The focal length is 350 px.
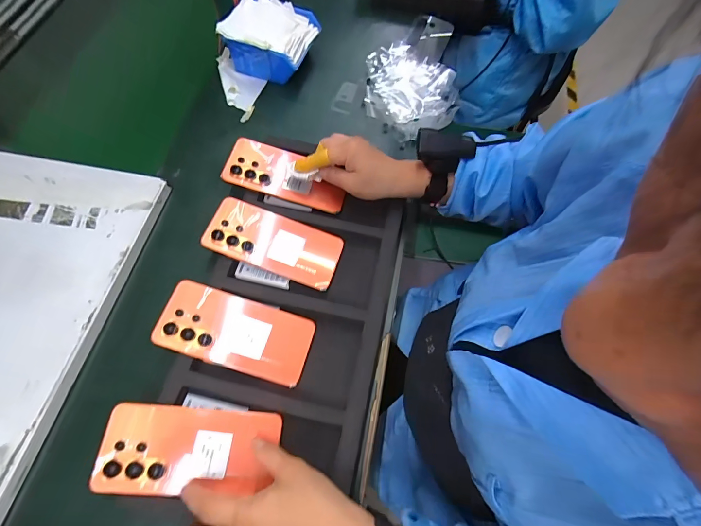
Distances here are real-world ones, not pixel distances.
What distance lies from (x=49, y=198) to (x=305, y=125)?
1.247ft

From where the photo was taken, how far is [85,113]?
1.081 metres

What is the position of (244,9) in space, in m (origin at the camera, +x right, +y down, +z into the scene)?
(-0.172, -0.412, 0.575)

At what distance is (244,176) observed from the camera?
47.9 cm

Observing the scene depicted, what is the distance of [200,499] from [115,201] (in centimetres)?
38.8

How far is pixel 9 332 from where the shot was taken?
0.406 m

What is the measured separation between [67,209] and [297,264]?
323mm

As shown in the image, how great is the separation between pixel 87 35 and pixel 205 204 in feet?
2.804

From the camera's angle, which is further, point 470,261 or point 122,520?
point 470,261

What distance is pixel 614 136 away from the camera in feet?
0.827

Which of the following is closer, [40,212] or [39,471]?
[39,471]

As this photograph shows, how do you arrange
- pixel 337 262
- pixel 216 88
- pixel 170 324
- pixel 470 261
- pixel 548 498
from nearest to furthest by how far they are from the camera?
pixel 548 498
pixel 170 324
pixel 337 262
pixel 216 88
pixel 470 261

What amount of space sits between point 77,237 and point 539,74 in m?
0.961

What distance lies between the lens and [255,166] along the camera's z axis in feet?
1.612

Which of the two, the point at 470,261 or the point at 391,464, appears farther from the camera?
the point at 470,261

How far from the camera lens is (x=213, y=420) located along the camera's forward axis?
36.9 centimetres

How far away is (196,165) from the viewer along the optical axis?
53.2cm

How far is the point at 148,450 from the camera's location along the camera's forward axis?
0.347 metres

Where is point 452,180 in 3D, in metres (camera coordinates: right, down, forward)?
(0.126, -0.102, 0.435)

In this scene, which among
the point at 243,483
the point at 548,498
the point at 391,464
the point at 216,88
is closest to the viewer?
the point at 548,498

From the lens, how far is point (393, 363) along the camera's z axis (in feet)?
1.780

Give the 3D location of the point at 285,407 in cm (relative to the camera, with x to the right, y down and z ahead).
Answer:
(-6.9, 15.3, 37.5)

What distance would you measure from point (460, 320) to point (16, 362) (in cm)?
48.4
